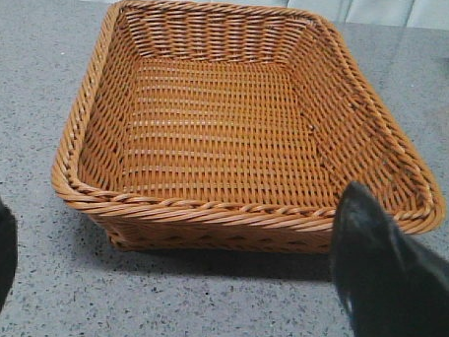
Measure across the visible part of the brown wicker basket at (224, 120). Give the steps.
Actual size ≈ 24.3 cm
Opposite edges: (66, 124), (398, 129)
Size in the image = √((398 − 66)² + (129 − 124)²) = 332 px
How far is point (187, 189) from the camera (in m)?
0.368
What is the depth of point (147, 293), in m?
0.300
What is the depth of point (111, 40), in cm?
46.0
